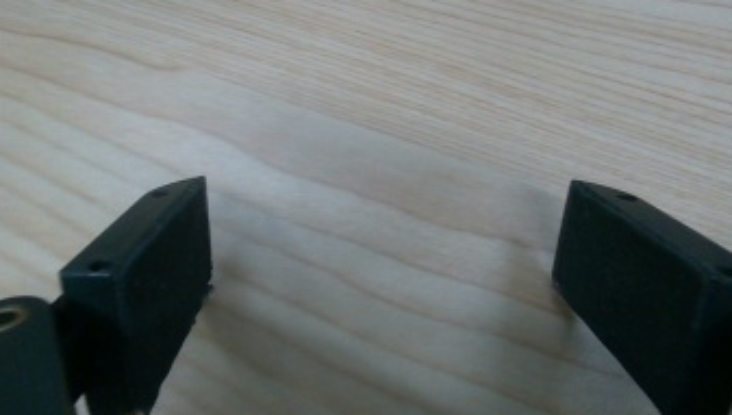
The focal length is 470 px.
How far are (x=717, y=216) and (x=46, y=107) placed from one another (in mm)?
170

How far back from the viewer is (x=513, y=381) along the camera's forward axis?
0.098 meters

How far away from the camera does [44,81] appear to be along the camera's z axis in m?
0.123

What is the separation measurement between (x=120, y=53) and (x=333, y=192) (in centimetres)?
7.6

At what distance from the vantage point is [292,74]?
0.128 meters

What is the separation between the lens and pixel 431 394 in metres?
0.096

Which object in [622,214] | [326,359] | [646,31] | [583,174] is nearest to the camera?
[622,214]

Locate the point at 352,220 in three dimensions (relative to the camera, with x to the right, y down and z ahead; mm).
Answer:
(-3, 3, 111)

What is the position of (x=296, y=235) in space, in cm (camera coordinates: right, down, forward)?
(-1.6, 0.6, 10.8)

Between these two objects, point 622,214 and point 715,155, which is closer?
point 622,214

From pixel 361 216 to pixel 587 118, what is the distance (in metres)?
0.066

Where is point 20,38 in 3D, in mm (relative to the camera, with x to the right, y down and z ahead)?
(-102, -50, 130)

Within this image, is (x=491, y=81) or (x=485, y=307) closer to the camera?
(x=485, y=307)

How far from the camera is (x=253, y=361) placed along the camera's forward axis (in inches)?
3.80

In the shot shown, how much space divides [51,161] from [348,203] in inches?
2.99

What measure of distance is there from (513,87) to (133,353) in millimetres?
110

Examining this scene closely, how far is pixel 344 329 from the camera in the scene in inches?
3.94

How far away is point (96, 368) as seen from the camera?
6.2cm

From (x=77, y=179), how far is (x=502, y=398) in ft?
0.357

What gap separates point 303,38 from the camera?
5.25 inches

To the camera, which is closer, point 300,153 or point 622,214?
point 622,214

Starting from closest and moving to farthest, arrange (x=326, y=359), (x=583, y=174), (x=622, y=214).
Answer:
1. (x=622, y=214)
2. (x=326, y=359)
3. (x=583, y=174)

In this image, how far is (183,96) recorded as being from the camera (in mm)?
123
